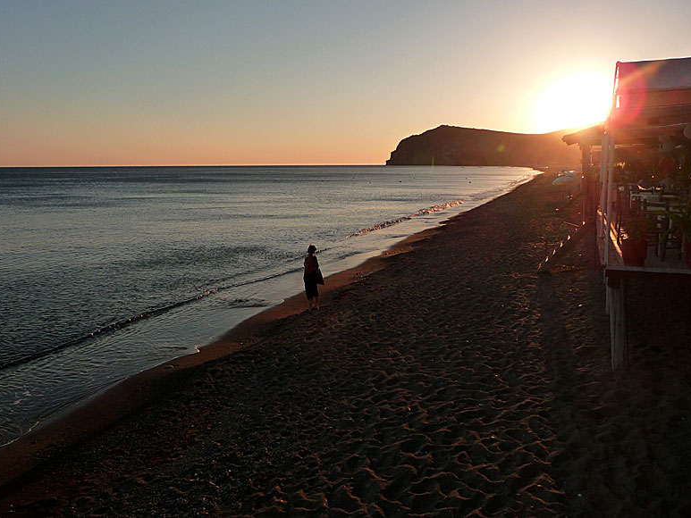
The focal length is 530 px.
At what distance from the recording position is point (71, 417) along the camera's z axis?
8345 mm

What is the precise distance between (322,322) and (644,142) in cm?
836

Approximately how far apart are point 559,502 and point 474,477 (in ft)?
2.60

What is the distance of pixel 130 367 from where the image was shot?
414 inches

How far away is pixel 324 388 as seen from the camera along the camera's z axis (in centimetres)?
789

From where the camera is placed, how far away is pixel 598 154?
82.1ft

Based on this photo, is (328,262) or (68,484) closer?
(68,484)

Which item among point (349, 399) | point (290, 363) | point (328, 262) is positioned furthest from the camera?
point (328, 262)

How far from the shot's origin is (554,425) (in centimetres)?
597

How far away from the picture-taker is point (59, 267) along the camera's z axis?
2215cm

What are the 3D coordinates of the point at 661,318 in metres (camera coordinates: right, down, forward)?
(5.23, 0.99, 8.86)

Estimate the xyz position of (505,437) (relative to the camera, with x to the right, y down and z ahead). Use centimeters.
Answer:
(175, 196, 583)

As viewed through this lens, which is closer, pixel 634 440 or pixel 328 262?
pixel 634 440

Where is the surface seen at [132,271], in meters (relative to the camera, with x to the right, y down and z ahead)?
(-8.51, 0.52, 20.99)

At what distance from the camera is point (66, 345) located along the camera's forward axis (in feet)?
39.6

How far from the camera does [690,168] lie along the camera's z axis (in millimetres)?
9502

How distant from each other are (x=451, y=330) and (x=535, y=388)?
298 cm

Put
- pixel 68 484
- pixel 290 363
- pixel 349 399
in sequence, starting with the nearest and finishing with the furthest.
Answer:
pixel 68 484
pixel 349 399
pixel 290 363

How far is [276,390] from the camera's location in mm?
8115

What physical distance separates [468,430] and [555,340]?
11.1 ft

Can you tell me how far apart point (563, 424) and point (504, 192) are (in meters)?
62.4

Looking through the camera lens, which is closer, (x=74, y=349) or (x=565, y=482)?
(x=565, y=482)

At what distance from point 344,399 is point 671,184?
389 inches
